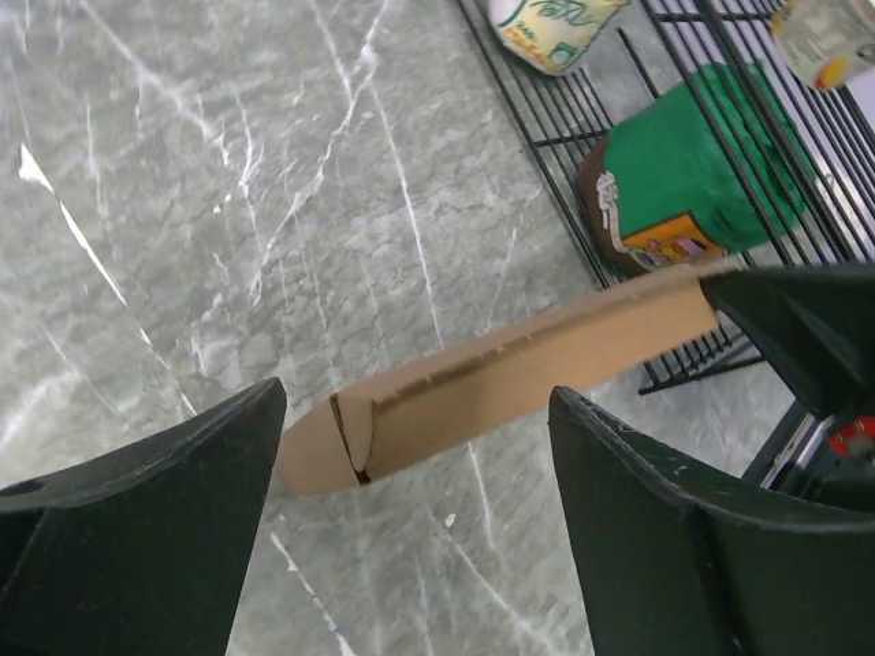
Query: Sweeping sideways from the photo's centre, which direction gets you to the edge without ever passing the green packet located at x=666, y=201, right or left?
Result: Left.
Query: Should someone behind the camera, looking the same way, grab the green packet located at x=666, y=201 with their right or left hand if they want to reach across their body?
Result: Left.
